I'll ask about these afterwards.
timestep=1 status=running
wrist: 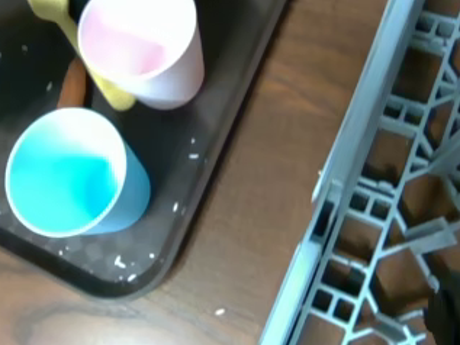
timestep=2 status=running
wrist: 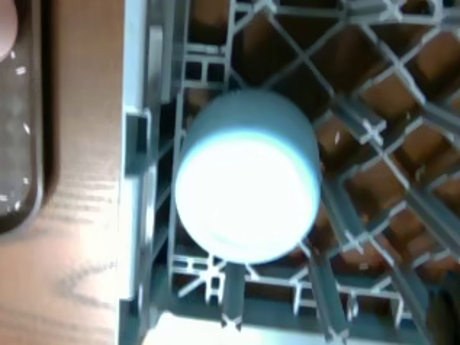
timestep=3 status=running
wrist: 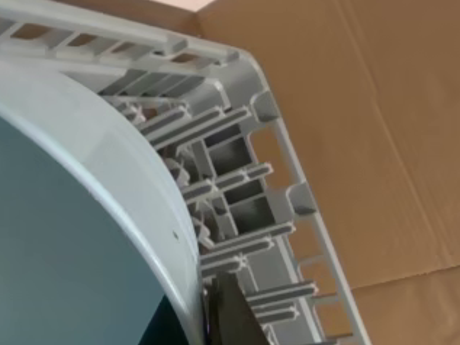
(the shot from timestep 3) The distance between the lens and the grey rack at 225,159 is 48 cm.
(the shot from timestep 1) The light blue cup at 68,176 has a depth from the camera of 32 cm.
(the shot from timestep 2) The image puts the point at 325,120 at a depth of 30 cm.
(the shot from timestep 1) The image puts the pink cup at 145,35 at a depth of 33 cm.
